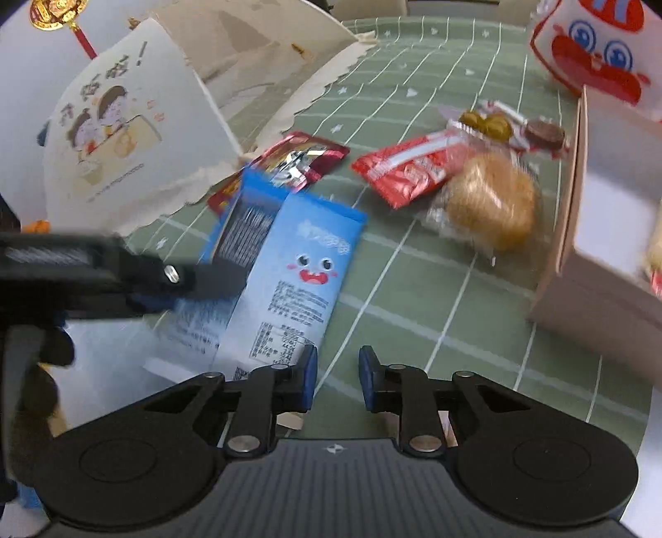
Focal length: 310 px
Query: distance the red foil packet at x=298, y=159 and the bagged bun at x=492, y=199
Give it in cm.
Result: 18.2 cm
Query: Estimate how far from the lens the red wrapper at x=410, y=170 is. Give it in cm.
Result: 20.6 cm
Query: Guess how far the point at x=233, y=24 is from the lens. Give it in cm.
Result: 42.7 cm
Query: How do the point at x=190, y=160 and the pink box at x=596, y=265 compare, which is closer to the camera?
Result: The pink box at x=596, y=265
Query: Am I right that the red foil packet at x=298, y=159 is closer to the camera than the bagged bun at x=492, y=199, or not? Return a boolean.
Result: False
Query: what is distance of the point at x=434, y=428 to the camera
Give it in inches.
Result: 2.4 in
